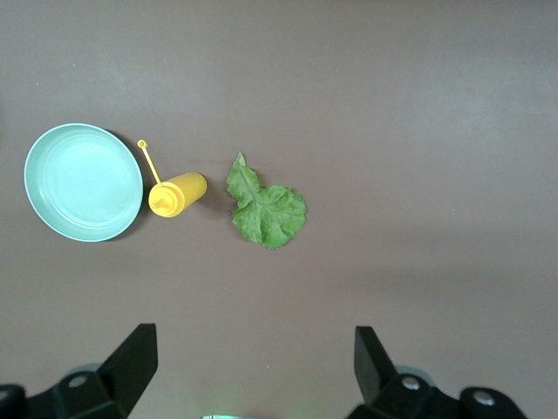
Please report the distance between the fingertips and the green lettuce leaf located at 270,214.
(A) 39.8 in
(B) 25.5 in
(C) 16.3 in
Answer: C
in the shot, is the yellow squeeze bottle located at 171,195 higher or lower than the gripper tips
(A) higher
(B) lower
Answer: A
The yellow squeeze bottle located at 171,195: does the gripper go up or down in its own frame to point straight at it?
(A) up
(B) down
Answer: A
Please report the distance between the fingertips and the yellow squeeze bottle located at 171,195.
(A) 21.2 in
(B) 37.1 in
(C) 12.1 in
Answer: C
